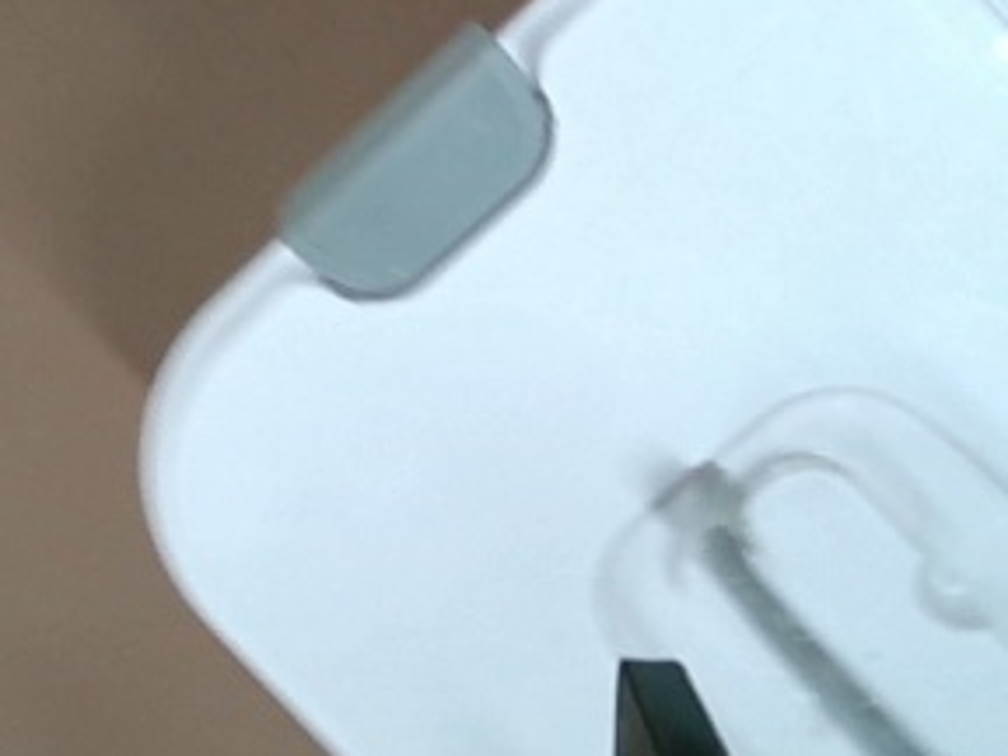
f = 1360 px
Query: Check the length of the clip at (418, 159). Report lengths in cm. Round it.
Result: 7
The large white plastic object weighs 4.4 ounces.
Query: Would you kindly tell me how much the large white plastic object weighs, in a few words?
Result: 4.4 ounces
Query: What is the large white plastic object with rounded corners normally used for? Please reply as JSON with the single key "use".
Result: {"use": "covering or closing a container"}
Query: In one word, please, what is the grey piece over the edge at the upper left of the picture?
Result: Clip
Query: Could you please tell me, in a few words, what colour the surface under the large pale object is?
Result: Brown
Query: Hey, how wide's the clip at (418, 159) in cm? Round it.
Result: 4
